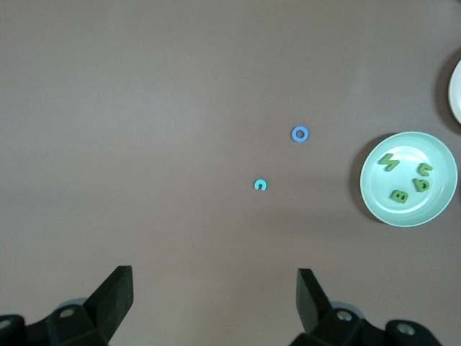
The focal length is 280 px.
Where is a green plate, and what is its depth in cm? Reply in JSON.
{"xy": [374, 198], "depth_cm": 59.4}
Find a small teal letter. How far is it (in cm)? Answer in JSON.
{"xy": [260, 185], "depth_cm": 60.2}
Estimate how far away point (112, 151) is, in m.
0.604
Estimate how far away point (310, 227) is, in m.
0.614
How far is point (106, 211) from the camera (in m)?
0.620
